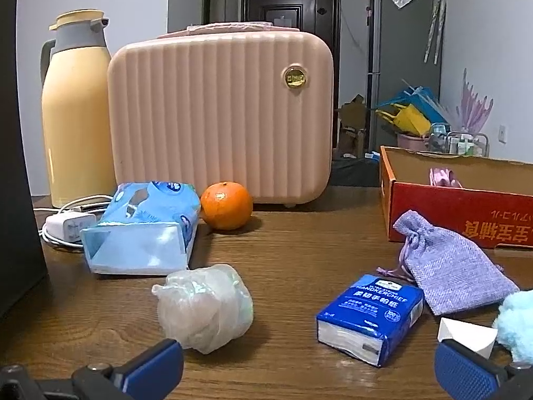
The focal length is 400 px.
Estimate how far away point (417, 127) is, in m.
2.528
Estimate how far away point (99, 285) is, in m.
0.341
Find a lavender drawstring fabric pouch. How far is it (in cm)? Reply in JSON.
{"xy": [457, 277], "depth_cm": 32.2}
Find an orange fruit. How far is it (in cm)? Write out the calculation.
Location: (225, 203)
Opposite edges: (226, 182), (226, 230)
Apparent size = 230 − 182 = 48 px
Real size ≈ 5.7 cm
Distance from the camera = focal length × real size ÷ apparent size = 400 × 5.7 ÷ 48 = 47.5 cm
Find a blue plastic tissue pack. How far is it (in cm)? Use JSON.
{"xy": [366, 323], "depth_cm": 26.2}
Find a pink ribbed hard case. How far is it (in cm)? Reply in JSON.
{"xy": [207, 105], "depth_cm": 47.1}
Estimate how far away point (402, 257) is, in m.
0.363
